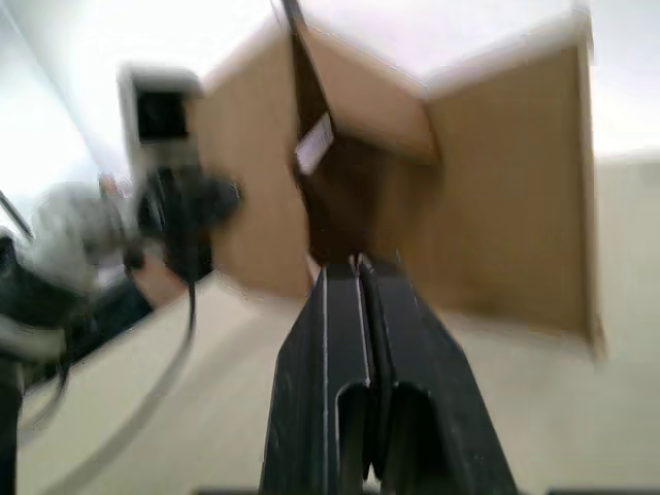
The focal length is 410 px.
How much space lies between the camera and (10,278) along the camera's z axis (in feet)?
0.904

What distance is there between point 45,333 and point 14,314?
3.0 cm

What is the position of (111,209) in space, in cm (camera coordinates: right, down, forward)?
(-15.5, -2.5, 28.4)

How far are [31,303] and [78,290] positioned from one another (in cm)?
3.0

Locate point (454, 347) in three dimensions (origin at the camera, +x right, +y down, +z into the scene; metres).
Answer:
(0.021, 0.017, 0.067)

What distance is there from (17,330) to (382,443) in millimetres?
319

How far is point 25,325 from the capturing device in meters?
0.286

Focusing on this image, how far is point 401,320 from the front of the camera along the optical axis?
2.70 inches

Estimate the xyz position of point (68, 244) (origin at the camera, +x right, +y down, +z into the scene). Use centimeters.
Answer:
(-18.3, 0.0, 27.9)

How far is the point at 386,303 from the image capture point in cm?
7.1

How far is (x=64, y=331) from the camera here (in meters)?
0.316

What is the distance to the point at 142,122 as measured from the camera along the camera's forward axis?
23.4 cm

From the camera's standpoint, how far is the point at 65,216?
27.8cm

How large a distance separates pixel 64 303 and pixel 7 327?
0.036 m

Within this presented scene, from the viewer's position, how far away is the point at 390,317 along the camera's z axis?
69 millimetres

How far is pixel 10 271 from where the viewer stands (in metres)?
0.278
